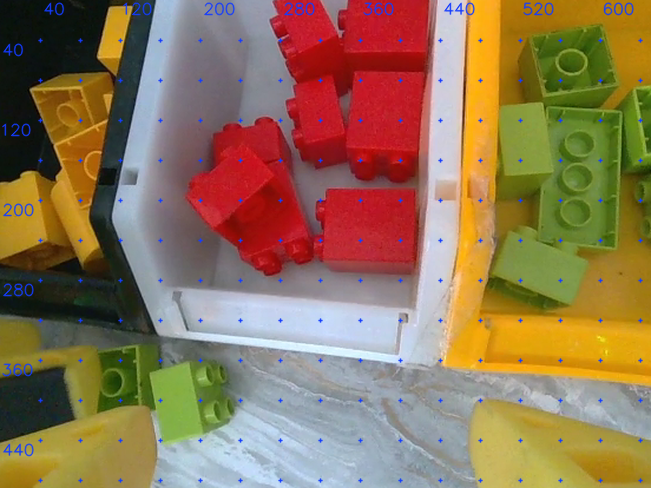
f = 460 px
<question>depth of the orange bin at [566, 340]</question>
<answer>165 millimeters</answer>
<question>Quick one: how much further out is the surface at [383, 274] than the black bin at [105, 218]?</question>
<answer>55 millimeters</answer>
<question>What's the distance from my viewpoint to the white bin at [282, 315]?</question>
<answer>182 millimeters</answer>
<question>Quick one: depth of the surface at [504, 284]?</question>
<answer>198 millimeters</answer>
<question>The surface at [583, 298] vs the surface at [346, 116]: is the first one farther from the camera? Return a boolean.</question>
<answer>False</answer>
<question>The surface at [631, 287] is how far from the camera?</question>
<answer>203 millimeters</answer>
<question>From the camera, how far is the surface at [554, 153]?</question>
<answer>211 millimeters</answer>
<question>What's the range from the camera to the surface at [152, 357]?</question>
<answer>219 millimeters</answer>
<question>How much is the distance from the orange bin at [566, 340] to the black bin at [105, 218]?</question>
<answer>171 millimeters</answer>
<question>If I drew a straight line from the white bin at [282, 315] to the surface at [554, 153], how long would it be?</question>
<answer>142 millimeters</answer>
